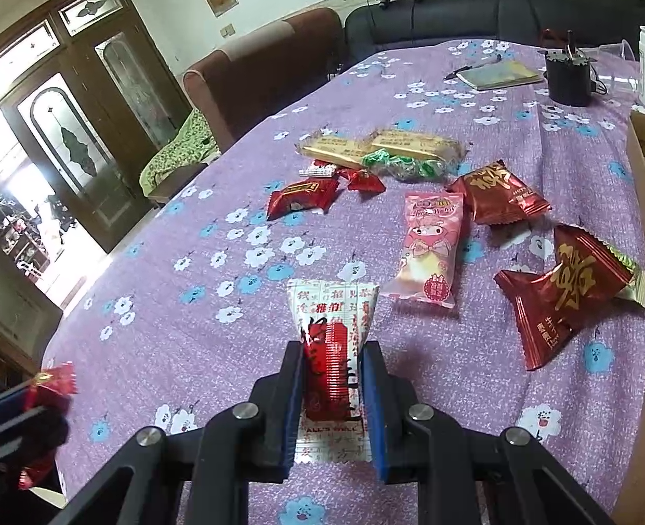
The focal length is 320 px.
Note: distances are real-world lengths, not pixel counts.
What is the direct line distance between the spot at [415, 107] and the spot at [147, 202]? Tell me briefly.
It comes to 310.2cm.
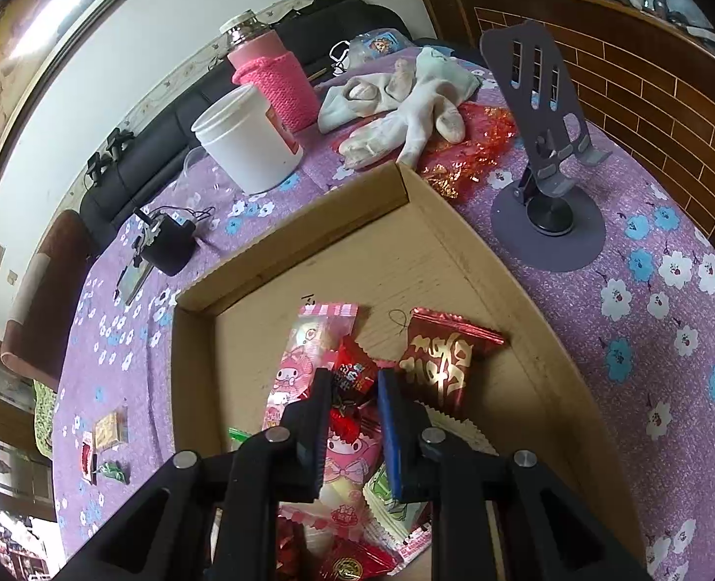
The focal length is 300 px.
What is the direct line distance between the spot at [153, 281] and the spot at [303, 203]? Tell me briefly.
It comes to 23.6cm.
